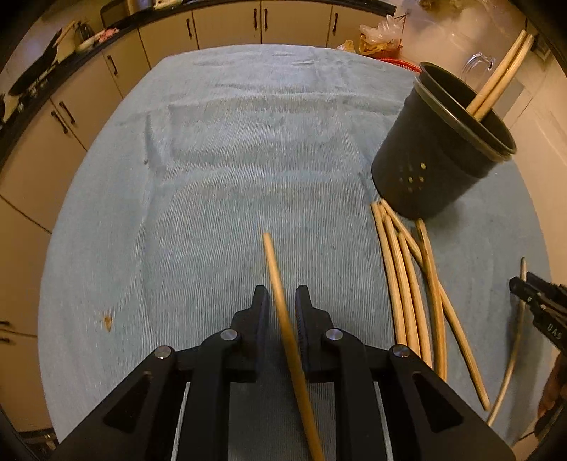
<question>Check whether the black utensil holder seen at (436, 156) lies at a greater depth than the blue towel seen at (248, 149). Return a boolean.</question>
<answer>false</answer>
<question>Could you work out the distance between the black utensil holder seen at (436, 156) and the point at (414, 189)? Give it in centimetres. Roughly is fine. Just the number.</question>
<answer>3</answer>
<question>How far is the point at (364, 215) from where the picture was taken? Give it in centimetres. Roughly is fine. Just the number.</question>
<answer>15</answer>
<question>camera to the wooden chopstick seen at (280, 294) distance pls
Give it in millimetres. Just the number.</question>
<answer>127</answer>
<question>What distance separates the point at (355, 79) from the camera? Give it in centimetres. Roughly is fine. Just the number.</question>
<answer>23</answer>
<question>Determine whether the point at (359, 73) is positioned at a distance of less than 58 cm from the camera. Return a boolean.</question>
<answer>true</answer>
